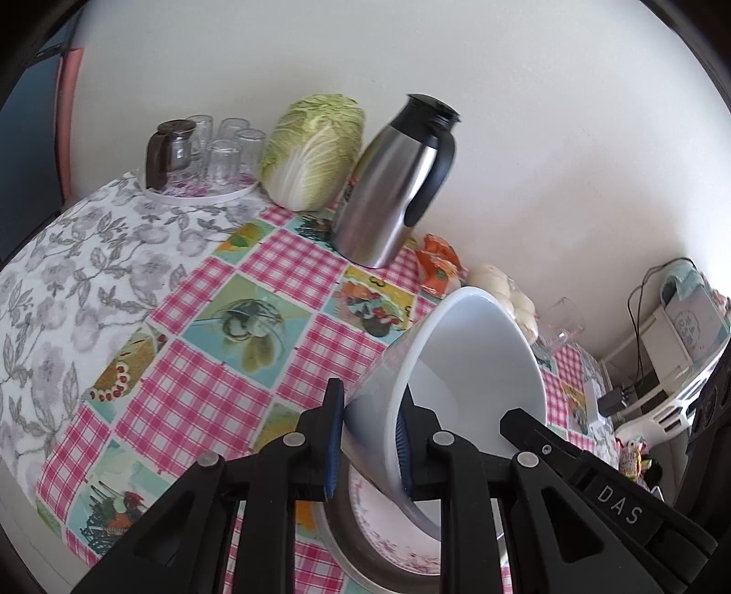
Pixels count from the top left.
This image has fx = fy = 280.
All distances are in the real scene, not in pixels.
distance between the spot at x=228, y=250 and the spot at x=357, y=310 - 0.200 m.
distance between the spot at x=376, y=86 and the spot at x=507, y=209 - 0.363 m.
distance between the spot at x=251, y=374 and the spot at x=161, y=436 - 0.115 m.
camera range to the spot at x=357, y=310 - 0.376 m.
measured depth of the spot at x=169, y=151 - 0.336 m.
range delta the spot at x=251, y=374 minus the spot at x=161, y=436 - 0.079 m.
